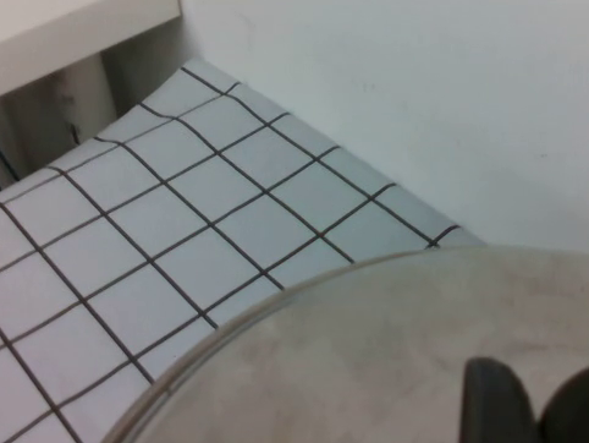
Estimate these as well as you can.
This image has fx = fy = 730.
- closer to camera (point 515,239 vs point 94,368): point 94,368
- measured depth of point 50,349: 14.5 inches
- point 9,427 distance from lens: 13.5 inches
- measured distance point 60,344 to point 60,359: 0.3 inches
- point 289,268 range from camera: 15.7 inches
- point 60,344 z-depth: 14.6 inches
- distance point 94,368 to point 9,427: 1.7 inches
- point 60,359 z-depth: 14.4 inches
